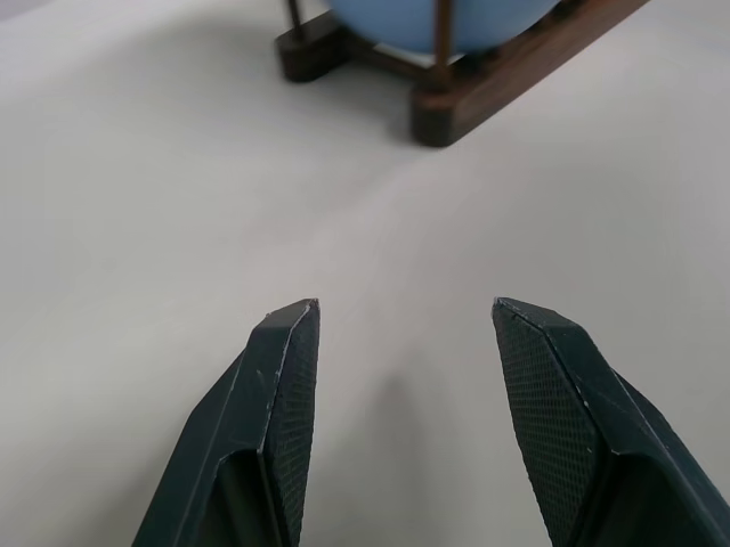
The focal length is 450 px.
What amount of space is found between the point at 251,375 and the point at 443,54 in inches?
6.18

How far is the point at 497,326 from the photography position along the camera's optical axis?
0.102 meters

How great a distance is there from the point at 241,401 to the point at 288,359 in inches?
0.43

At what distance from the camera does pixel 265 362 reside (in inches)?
2.84

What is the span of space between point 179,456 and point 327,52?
22.9 cm

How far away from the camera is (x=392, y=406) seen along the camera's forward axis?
0.123m

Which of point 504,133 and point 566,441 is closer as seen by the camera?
point 566,441

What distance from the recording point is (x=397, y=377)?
128mm

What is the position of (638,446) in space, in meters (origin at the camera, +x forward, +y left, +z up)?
(0.059, -0.036, -0.023)

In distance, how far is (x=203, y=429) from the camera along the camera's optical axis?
6.4 centimetres

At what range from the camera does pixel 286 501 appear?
0.221 feet

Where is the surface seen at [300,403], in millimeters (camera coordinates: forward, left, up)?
(78, 11, -22)

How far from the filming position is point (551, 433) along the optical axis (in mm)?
73

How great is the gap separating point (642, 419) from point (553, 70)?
0.739 feet

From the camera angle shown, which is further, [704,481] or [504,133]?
[504,133]

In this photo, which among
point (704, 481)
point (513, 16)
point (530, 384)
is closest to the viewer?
point (704, 481)

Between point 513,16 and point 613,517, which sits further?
point 513,16

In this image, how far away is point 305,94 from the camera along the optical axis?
0.242 metres

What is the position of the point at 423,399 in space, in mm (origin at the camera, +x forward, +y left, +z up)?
(123, -16, -34)

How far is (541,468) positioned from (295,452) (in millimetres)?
42

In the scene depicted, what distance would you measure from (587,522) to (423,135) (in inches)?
6.56

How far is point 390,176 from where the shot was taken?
195 mm

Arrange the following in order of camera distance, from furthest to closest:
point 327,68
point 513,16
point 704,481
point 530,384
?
point 327,68 → point 513,16 → point 530,384 → point 704,481
